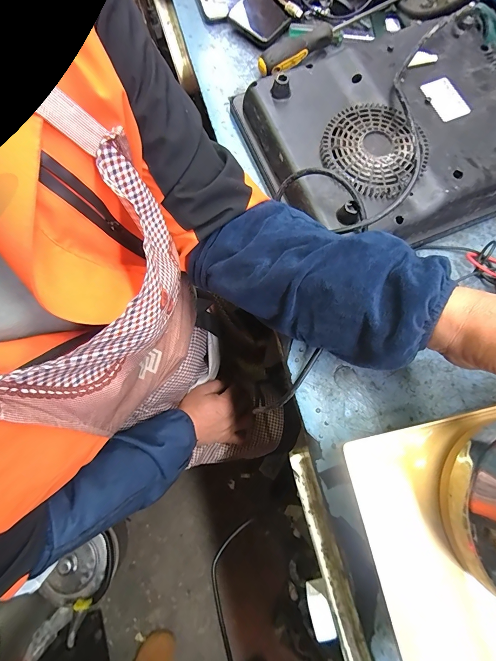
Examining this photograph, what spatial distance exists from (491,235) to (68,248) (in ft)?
1.515

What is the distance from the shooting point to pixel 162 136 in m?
0.242

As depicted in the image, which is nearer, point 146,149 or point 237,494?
point 146,149

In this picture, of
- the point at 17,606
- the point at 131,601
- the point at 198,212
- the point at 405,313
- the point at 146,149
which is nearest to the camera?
the point at 405,313

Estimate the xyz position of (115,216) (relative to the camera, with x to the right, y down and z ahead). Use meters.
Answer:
(-0.103, -0.090, 0.241)

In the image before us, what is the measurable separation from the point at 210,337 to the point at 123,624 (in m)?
1.054

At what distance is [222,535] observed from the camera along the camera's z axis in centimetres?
104.3

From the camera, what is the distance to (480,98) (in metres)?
0.361

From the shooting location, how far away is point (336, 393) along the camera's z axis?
34.3 cm

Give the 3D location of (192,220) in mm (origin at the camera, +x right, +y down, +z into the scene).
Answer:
(-51, -103, 285)

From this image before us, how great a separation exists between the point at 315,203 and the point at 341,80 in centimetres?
17.0

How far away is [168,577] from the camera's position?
40.90 inches

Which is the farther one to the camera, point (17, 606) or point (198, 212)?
point (17, 606)

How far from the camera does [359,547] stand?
313 mm

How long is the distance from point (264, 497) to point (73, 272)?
3.412ft

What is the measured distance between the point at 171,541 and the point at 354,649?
2.900 ft

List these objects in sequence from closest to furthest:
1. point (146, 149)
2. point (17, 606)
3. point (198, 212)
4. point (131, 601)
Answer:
point (146, 149) → point (198, 212) → point (17, 606) → point (131, 601)

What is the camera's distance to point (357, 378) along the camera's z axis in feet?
1.135

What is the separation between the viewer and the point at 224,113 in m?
0.419

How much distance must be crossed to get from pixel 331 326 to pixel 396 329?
5.2 centimetres

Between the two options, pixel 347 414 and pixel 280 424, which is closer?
pixel 347 414

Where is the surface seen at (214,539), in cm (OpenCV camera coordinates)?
(-10.6, 65.8, 104.3)

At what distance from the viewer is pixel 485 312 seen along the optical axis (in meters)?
0.213
